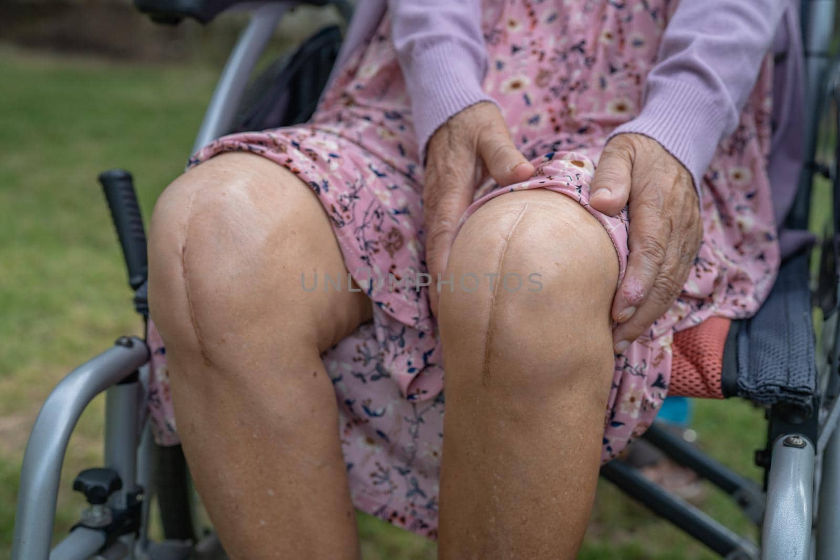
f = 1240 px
(1) What's the minimum gripper opening that fits around the black rubber grip at x=127, y=222? (in centimetres)
Solution: 2.3 centimetres
(2) Please tell me how long the black rubber grip at x=127, y=222 is. (in centimetres)
Solution: Approximately 9.5 centimetres.
